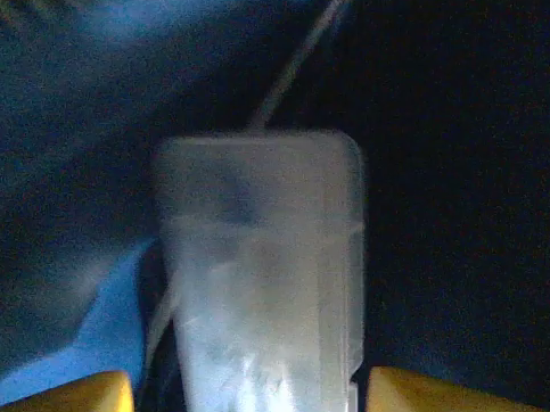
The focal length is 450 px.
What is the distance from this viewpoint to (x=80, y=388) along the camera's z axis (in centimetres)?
7.8

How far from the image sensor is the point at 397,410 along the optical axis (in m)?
0.080

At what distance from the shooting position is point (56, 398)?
0.074 m

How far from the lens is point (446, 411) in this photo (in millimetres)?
72
